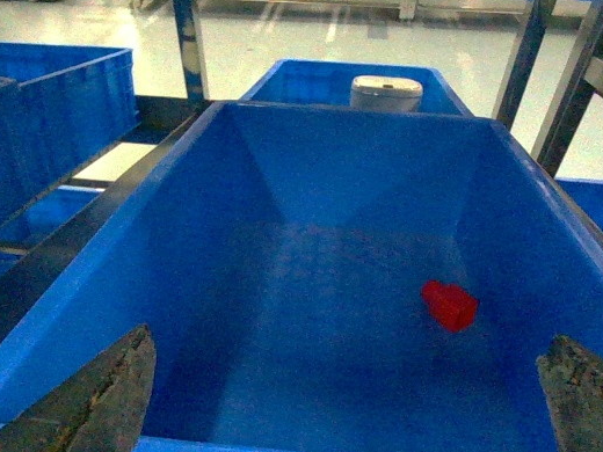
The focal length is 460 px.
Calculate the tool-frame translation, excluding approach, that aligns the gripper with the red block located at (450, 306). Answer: 136 millimeters to the right / 237 millimeters down
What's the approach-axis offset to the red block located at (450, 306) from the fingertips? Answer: approx. 309 millimeters
